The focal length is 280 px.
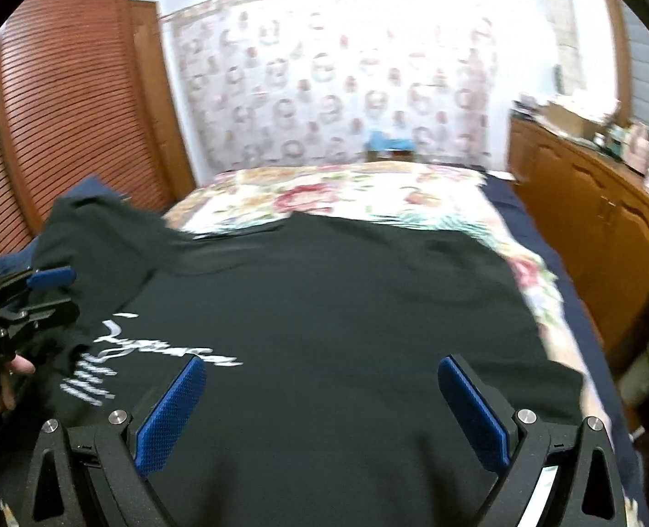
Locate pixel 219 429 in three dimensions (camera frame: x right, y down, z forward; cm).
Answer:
(-6.7, 10.5, 15.3)

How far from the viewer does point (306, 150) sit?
190.5cm

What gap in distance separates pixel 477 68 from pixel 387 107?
2.215 feet

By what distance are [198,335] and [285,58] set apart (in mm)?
1932

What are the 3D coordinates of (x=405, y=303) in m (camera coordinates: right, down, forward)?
(0.063, 0.030, 0.217)

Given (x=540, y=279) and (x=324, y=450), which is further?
(x=540, y=279)

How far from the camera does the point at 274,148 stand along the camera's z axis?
1933 millimetres

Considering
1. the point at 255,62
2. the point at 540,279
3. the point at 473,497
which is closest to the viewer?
the point at 473,497

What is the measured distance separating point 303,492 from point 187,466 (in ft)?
0.252

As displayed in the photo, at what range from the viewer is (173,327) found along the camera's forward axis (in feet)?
0.761

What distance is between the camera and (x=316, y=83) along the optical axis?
1618 millimetres

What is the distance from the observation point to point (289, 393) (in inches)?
6.68

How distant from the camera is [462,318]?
7.67 inches

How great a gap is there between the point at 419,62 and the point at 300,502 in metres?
1.987

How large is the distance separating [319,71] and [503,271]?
184.1 centimetres

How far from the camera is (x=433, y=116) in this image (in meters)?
1.587

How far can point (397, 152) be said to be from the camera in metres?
1.635

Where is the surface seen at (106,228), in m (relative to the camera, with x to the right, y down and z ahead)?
(-0.288, -0.052, 0.300)

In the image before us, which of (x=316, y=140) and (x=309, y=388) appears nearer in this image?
(x=309, y=388)

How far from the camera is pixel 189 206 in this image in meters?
1.111

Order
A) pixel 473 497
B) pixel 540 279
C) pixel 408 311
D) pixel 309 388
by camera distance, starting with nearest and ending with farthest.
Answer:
1. pixel 473 497
2. pixel 309 388
3. pixel 408 311
4. pixel 540 279

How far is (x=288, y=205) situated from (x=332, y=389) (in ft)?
3.139
